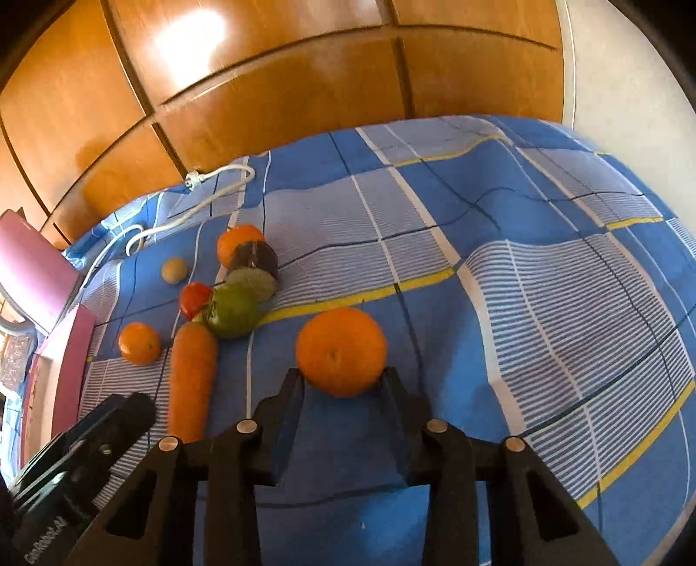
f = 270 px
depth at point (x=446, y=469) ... 0.059 metres
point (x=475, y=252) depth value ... 0.144 metres
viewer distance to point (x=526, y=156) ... 0.222 metres
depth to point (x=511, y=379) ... 0.105 metres
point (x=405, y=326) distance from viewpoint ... 0.138 metres
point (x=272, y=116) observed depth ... 0.325 metres
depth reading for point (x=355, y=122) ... 0.354 metres
